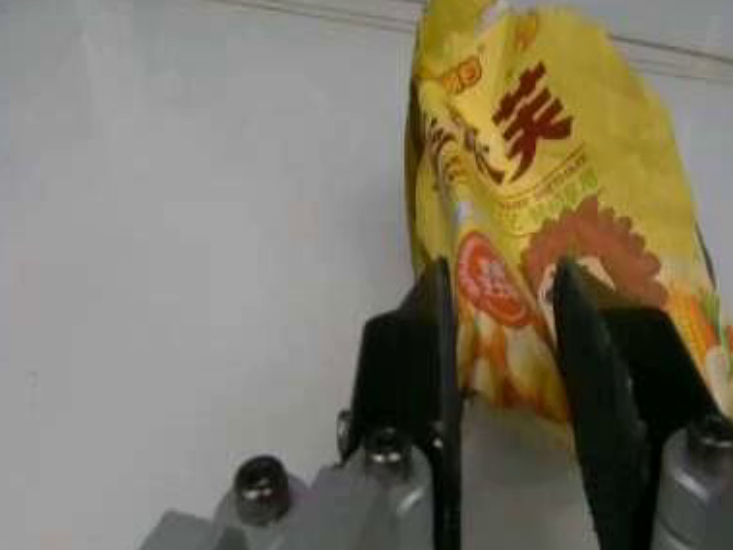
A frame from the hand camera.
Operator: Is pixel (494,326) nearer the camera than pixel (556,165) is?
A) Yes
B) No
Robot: A
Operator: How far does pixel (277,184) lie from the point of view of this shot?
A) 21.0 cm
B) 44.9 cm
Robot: A
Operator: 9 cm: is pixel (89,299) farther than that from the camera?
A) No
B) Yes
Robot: B
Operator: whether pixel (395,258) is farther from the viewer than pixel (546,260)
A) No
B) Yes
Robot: B
